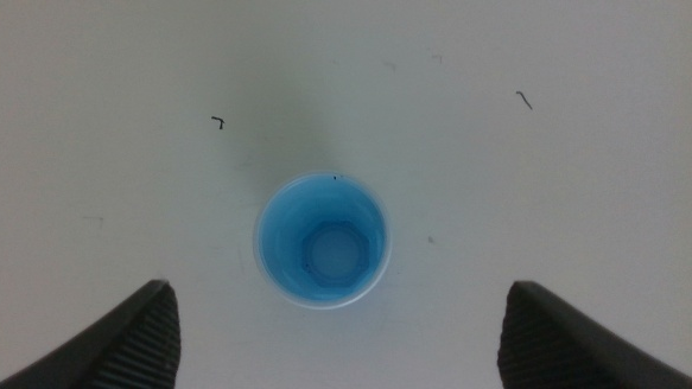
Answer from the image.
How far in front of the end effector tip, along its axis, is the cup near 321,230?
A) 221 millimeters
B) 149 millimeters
A)
